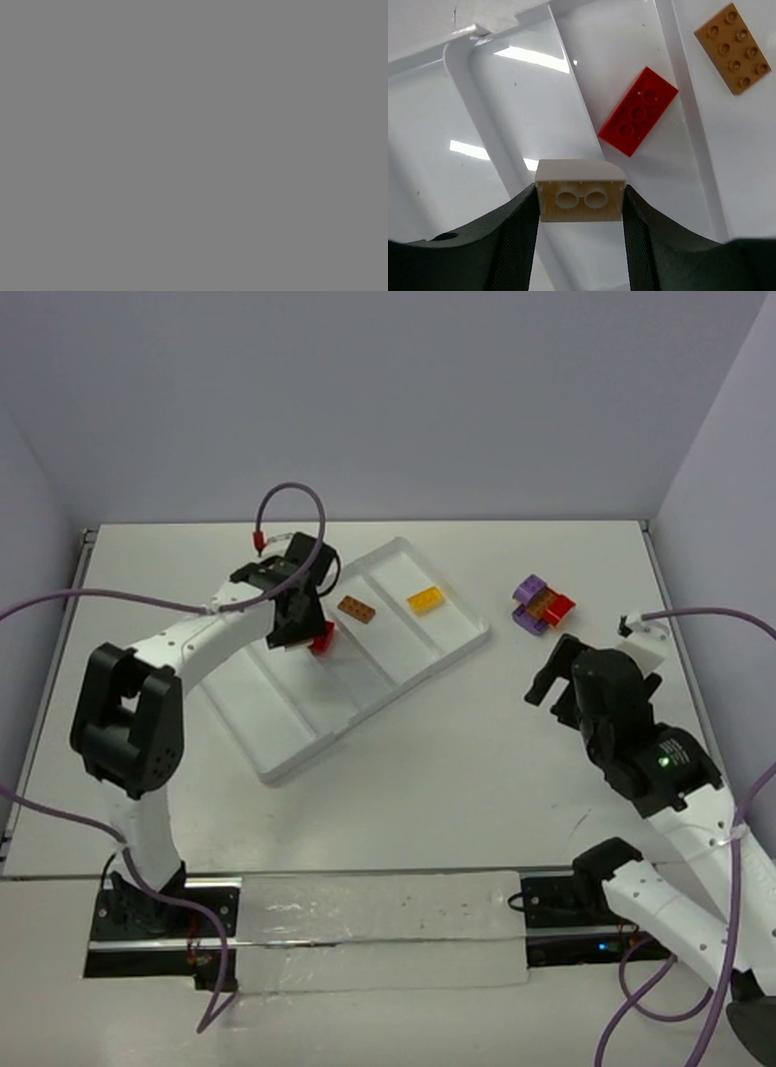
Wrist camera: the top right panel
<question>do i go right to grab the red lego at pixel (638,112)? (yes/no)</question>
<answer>Yes.</answer>
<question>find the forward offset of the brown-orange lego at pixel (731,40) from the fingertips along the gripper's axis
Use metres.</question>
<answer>About 0.116 m.</answer>
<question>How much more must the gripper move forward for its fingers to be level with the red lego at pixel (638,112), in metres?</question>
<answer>About 0.075 m.</answer>
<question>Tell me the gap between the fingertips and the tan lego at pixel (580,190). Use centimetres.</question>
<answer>About 1.3 cm.</answer>
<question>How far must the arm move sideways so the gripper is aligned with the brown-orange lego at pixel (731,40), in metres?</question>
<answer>Right 0.113 m.</answer>
